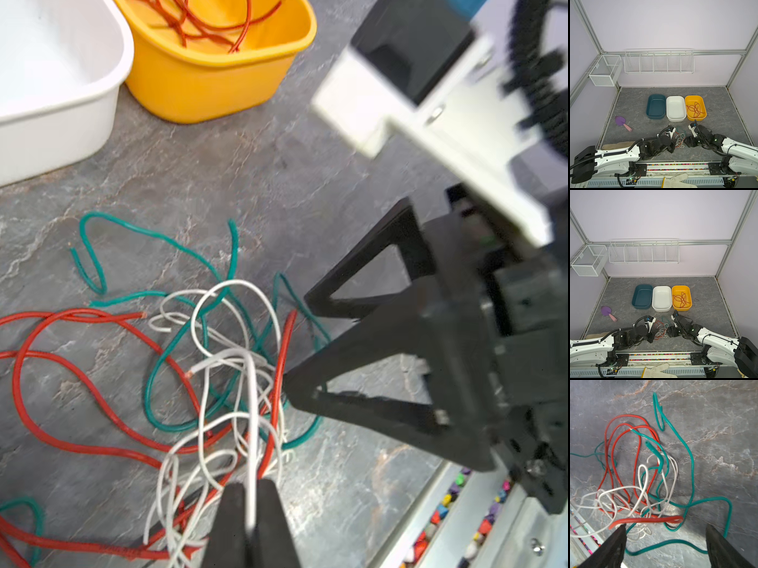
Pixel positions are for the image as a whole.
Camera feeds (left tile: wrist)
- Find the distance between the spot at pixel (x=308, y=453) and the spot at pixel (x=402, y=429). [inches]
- About 4 inches
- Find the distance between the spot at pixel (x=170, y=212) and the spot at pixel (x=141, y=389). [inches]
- About 5 inches
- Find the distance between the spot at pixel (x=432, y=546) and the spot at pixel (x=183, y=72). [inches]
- About 13 inches
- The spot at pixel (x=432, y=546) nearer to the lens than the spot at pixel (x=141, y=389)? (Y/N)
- N
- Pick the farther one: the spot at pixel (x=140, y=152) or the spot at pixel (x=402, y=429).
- The spot at pixel (x=140, y=152)
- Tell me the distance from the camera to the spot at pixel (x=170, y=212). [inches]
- About 10 inches
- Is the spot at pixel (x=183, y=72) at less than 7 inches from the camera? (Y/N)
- N
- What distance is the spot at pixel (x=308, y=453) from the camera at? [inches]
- About 9 inches
